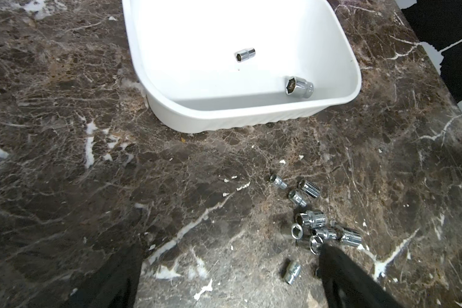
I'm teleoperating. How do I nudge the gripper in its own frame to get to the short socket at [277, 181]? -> 0.048 m to the right, 0.048 m down and 0.116 m forward
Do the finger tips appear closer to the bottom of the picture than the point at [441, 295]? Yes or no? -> no
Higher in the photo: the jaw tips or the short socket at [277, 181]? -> the short socket at [277, 181]
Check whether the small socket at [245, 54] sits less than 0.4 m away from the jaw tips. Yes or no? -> yes
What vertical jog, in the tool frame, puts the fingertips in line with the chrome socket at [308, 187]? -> 0.062 m down
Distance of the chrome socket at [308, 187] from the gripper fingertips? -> around 0.162 m
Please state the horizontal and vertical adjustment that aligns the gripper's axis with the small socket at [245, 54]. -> 0.015 m to the right and 0.062 m up
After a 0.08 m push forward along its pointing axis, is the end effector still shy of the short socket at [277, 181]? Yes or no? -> yes
